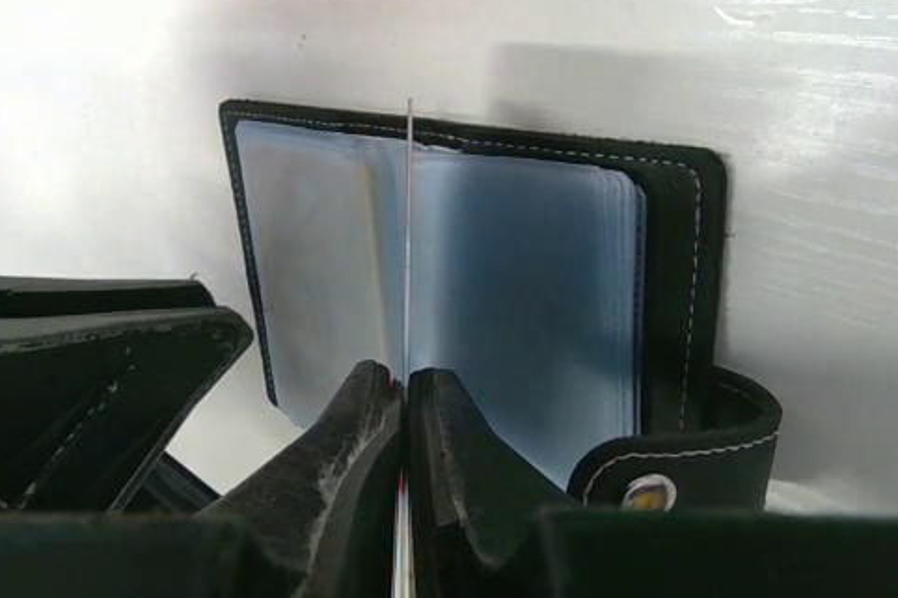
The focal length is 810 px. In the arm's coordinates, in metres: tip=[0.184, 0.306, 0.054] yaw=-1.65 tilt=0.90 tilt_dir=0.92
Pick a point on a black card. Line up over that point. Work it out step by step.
Black card: pixel (408, 211)
Where the gripper would land: (545, 312)
Error right in the image ~ -0.045 m
Error up in the image ~ 0.010 m
Image right, in the arm's axes = (cos(yaw), sin(yaw)) = (cos(-1.65), sin(-1.65)) = (-0.079, -0.997)
Image up, in the arm's axes = (-sin(yaw), cos(yaw)) = (0.997, -0.079)
Move = error right * image right + error up * image up = -0.045 * (-0.079, -0.997) + 0.010 * (0.997, -0.079) = (0.014, 0.044) m
Goal = tip + move = (0.184, 0.306) + (0.014, 0.044) = (0.198, 0.350) m
Length of the move = sqrt(0.014**2 + 0.044**2) = 0.046 m
Already lined up (within 0.02 m)? 0.046 >= 0.02, so no
